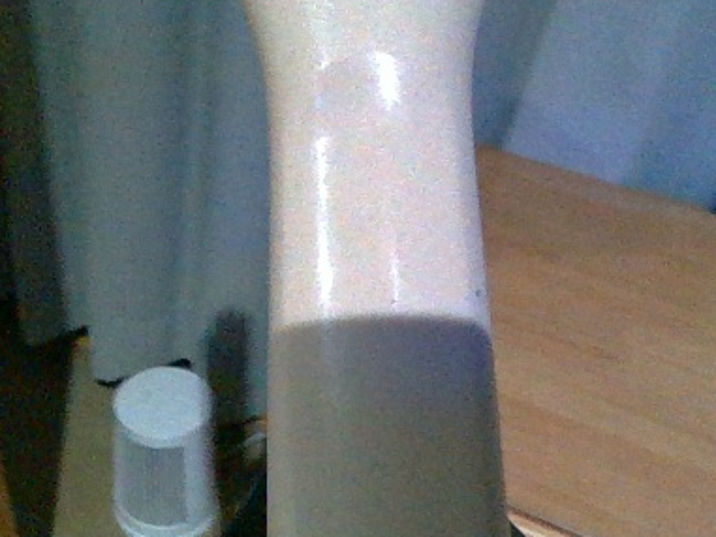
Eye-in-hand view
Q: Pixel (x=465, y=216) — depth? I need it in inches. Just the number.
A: 3.2
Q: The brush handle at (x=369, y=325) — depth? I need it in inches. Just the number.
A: 2.9
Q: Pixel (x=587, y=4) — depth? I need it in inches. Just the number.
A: 25.3
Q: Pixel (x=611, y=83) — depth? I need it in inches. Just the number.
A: 26.5
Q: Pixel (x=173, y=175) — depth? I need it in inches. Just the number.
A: 30.1
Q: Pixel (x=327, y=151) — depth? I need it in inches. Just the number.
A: 3.2
